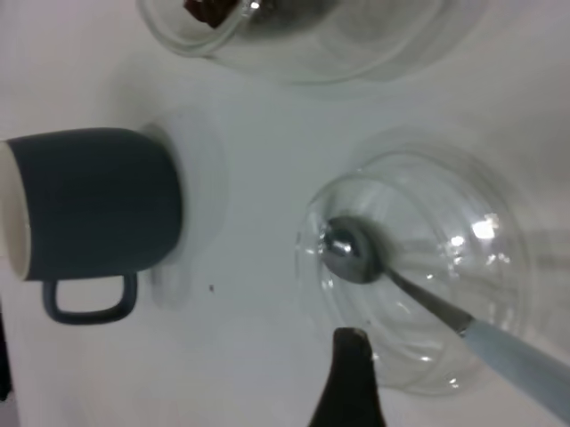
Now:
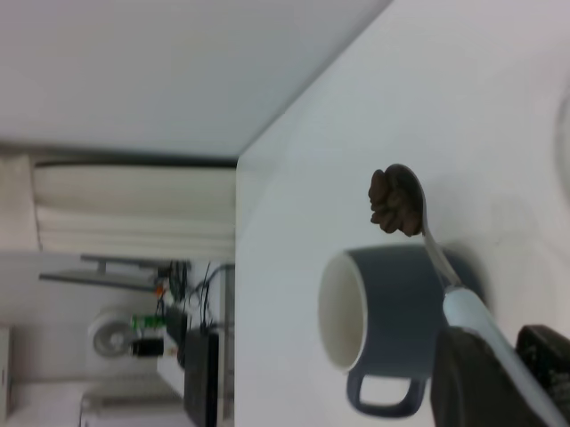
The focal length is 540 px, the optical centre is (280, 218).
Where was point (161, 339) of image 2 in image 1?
out of view
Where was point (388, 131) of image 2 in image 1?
[85, 14]
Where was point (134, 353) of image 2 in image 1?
out of view
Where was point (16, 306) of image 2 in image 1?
out of view
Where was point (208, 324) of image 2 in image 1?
out of view
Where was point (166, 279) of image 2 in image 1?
out of view
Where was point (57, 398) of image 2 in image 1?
out of view
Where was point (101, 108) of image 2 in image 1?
out of view
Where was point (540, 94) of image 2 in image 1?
out of view
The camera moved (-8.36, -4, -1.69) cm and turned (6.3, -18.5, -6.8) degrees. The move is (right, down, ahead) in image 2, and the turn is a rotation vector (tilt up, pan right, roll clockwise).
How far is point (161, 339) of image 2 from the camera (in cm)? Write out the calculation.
In image 1: out of view, so can't triangulate
Depth ~ 233.4 cm
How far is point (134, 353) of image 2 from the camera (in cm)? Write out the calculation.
In image 1: out of view, so can't triangulate
Depth ~ 229.6 cm
